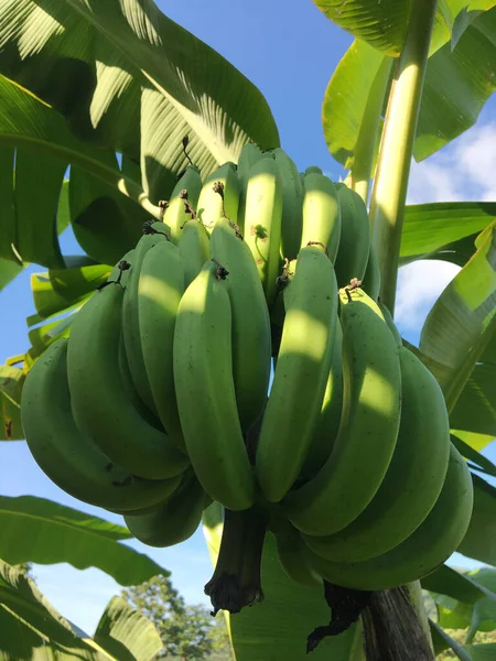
Straight-line distance, the banana bunch at (256,389) to the green banana at (298,374)?
A) 3.0 centimetres
B) 4.5 centimetres

B)

How far away from the viewer does the green banana at (298,374) sit?
A) 93.4 centimetres
B) 61.6 centimetres
C) 40.7 centimetres
D) 26.8 centimetres

B)

What's the distance to the point at (311,294) from the camera position?
A) 64.4 centimetres
B) 34.6 centimetres
C) 119.9 centimetres

A)

Camera distance of the point at (305,286)?
A) 64.8 centimetres
B) 100.5 centimetres

A)

Please estimate how far the point at (110,338) lies from the point at (262,358).
A) 11.5 centimetres
B) 8.0 centimetres

A)

How far away from the viewer does the banana bunch at (256,389) sit?
A) 312.1 centimetres
B) 142.4 centimetres
C) 684.5 centimetres
D) 64.9 centimetres

D)

Please report the distance between the lens and the point at (262,358).
A) 145.2 centimetres
B) 97.3 centimetres
C) 65.2 centimetres

C)

Not the pixel distance, the real one: how far is the point at (305,286) from the point at (311,294)?

0.8 centimetres.

